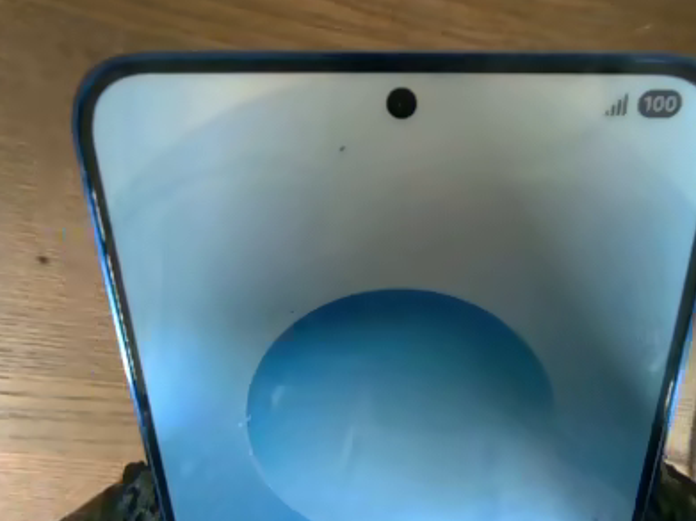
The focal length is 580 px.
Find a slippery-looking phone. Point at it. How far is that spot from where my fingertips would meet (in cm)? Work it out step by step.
Where the fingertips would meet: at (404, 497), depth ≈ 9.5 cm
Slippery-looking phone: at (404, 228), depth ≈ 6.8 cm
Ahead = object depth − fingertip depth = 6.8 − 9.5 = -2.7 cm
Right of the fingertips ≈ 0.0 cm
Down from the fingertips ≈ -4.1 cm
Distance = √(ahead² + right² + down²) = √((-2.7)² + 0.0² + (-4.1)²) = 4.9 cm
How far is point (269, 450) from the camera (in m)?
0.08
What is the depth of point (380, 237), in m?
0.07
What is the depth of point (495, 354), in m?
0.07
